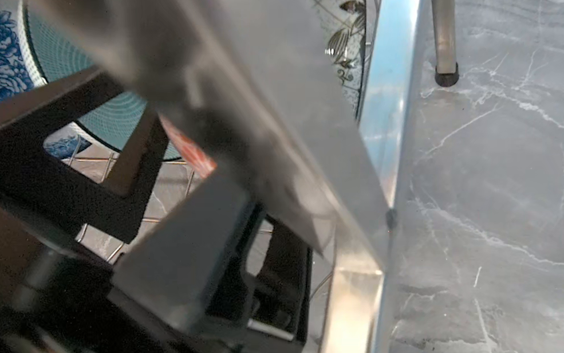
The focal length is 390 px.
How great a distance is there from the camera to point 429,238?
0.724ft

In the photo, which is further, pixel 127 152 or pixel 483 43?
pixel 483 43

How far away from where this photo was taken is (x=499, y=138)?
22.7cm

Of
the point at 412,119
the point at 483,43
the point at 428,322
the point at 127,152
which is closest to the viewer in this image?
the point at 412,119

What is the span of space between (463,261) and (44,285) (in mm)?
196

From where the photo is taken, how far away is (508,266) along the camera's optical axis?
197mm

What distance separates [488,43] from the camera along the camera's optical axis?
258 mm

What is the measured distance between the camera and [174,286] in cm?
7.6

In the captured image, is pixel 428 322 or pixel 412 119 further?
pixel 428 322

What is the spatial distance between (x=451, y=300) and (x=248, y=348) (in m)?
0.15

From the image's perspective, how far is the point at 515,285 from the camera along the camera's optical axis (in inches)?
7.53

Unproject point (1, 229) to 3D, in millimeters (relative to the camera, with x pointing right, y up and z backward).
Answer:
(-61, -12, -98)

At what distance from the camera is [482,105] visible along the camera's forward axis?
24.1cm

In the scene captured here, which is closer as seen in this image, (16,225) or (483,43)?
(16,225)

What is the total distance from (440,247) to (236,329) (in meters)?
0.17

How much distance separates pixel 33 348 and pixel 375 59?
0.10m

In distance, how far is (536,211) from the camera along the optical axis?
7.95 inches

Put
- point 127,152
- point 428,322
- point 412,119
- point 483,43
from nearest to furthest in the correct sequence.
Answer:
1. point 412,119
2. point 127,152
3. point 428,322
4. point 483,43

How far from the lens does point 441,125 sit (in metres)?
0.25

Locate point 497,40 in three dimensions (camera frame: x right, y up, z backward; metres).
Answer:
(0.154, 0.091, -0.256)

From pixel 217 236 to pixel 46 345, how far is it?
0.132 ft

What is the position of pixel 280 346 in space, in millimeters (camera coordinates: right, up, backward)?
(0, -44, -105)
